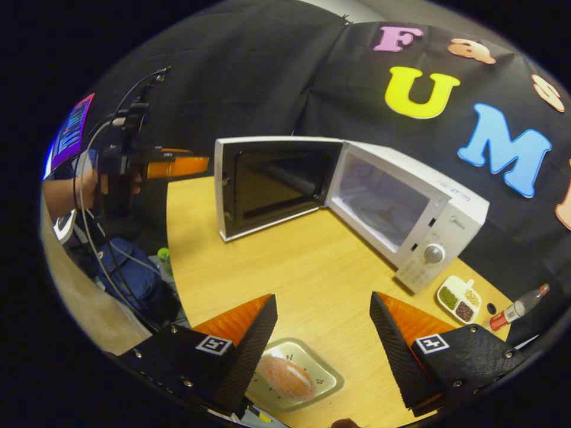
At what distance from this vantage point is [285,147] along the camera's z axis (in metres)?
0.365

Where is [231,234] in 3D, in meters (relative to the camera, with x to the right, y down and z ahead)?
(-0.125, 0.051, 0.417)

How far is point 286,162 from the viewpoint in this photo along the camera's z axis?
0.400m

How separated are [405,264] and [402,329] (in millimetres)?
339

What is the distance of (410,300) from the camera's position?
0.320 m

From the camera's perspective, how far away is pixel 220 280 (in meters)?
0.332

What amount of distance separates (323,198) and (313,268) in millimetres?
269

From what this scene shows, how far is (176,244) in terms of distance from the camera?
38.8 cm

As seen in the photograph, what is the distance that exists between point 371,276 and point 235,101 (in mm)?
1293

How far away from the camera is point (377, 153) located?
16.45 inches

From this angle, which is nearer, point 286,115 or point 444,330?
point 444,330

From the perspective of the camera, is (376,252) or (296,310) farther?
(376,252)

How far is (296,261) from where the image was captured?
409 mm

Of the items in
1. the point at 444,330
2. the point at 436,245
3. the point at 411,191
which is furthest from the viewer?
the point at 411,191

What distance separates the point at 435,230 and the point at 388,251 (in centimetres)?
16.7

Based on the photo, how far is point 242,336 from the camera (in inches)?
3.36

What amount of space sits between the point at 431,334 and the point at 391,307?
45mm

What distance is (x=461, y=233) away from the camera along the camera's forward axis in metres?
0.225

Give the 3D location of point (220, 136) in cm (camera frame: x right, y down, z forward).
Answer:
(-45.8, -58.5, 114.2)

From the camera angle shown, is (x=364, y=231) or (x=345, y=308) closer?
(x=345, y=308)

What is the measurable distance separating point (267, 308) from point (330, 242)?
1.227 ft

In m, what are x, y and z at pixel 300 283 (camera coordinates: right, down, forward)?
(0.026, 0.158, 0.355)

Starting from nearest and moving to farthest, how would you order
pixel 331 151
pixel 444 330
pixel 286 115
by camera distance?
pixel 444 330 → pixel 331 151 → pixel 286 115
